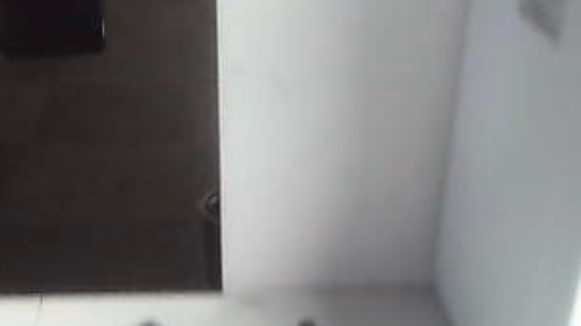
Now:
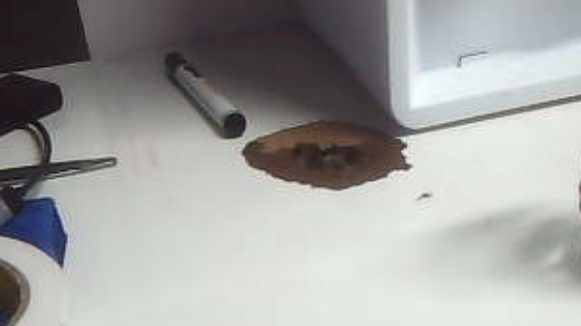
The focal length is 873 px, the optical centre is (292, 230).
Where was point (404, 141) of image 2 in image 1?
out of view
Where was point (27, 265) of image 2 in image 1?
out of view
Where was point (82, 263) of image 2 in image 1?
out of view
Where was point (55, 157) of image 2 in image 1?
out of view
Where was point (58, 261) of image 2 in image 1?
out of view
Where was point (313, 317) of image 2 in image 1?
out of view
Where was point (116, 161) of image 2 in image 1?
out of view
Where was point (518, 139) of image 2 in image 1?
out of view
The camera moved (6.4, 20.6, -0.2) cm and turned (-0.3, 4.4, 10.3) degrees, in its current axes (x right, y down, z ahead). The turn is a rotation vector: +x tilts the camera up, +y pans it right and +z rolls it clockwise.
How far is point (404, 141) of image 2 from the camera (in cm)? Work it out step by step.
Same point in image 1: out of view, so can't triangulate
Depth by eye ~ 53.0 cm
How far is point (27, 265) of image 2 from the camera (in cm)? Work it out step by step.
Same point in image 1: out of view, so can't triangulate
Depth by eye ~ 37.4 cm
